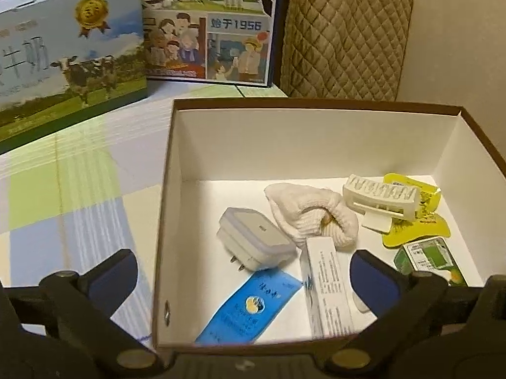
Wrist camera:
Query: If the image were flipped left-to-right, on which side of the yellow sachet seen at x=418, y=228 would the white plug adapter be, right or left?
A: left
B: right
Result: B
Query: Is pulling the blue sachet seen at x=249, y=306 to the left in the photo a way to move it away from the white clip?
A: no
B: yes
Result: B
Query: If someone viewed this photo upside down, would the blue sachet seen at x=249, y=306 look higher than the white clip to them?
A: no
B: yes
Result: B
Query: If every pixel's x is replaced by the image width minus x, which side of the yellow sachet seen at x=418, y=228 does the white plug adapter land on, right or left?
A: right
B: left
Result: A
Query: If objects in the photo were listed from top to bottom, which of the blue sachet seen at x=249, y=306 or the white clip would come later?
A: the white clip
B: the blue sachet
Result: B
